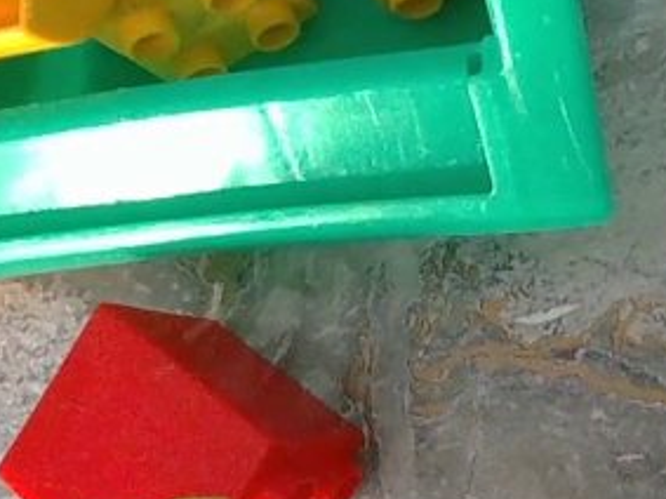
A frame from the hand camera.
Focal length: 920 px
- Which one is deeper in the image, the red wedge brick at (172, 427) or the spot at pixel (196, 257)?
- The spot at pixel (196, 257) is farther.
- The spot at pixel (375, 344) and the green plastic bin at (243, 154): which of them is farther from the lens?
- The farther one is the spot at pixel (375, 344).
- Quick check: how far is the spot at pixel (285, 34) from the spot at pixel (497, 81)?
- Best guess: 2.8 inches.
- What distance is the spot at pixel (227, 231) from the camera at?
- The spot at pixel (227, 231) sits about 5.6 inches away.
- Can you tell how far the spot at pixel (497, 81) is from the camera?
- Close to 4.3 inches.
- Find the distance between the spot at pixel (285, 34) and the camera.
- That's 6.7 inches.
- How far away does the spot at pixel (549, 158) sit from the point where this was shot?
- 4.5 inches or so.
- Tell me how far into the scene the spot at pixel (424, 297) sits, measured from the camera.
- Roughly 6.3 inches from the viewpoint.
